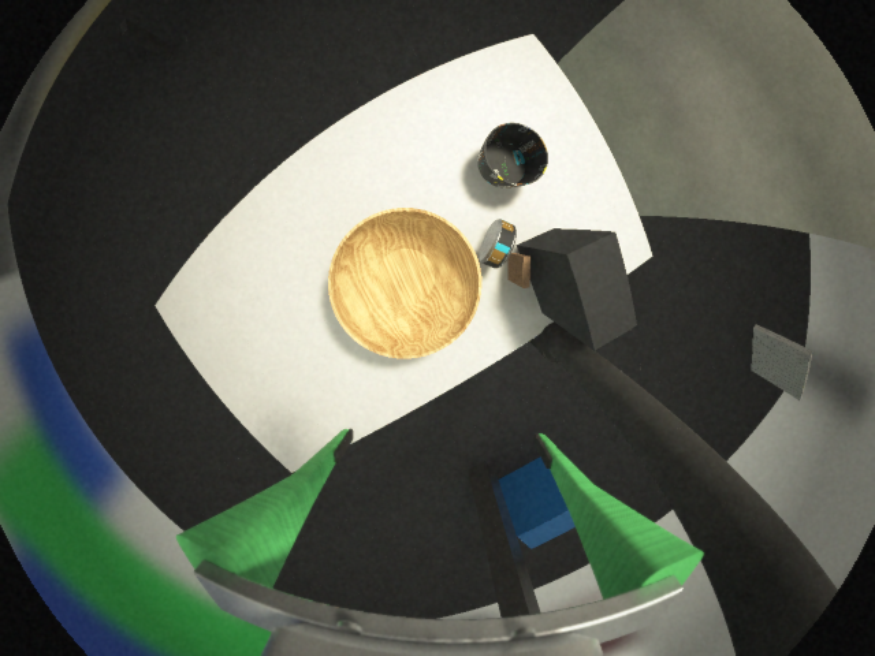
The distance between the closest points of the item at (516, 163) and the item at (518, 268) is 4.6 inches.
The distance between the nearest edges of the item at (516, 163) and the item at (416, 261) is 4.2 inches.
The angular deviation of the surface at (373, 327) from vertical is 33 deg.
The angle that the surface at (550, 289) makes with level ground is 90 deg.
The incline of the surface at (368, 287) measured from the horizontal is 41 deg.
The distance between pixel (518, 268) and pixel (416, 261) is 7.2 inches.
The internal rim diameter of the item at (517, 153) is 4.1 inches.
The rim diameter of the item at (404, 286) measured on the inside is 9.1 inches.
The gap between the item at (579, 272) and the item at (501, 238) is 1.2 inches.
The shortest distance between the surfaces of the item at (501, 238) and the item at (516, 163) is 2.3 inches.
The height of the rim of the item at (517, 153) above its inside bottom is 3.3 inches.
